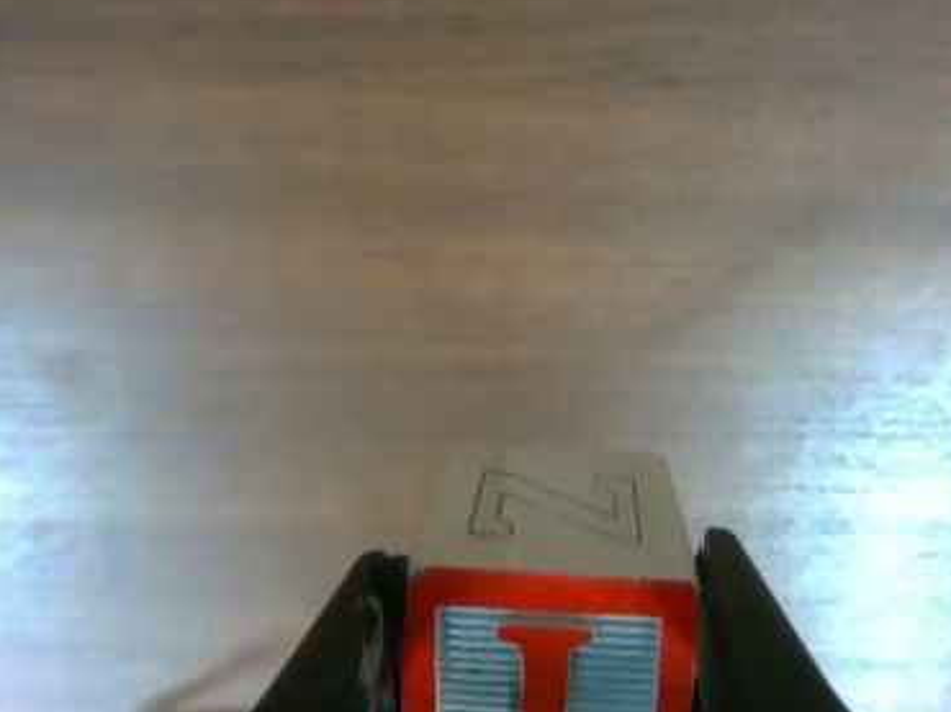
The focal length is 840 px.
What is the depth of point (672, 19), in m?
0.267
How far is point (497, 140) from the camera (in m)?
0.278
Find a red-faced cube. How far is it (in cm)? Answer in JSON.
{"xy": [553, 595], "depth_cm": 8.1}
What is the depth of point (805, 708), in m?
0.061
